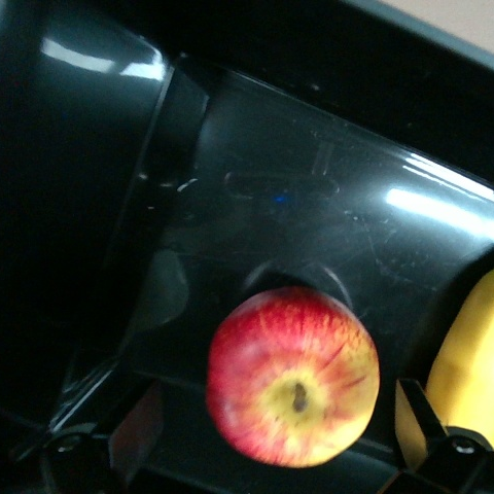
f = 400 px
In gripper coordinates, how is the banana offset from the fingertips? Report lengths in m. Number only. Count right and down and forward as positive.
(+0.10, -0.01, +0.02)
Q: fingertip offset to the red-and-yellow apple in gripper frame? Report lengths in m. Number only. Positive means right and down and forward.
(+0.01, -0.02, -0.02)
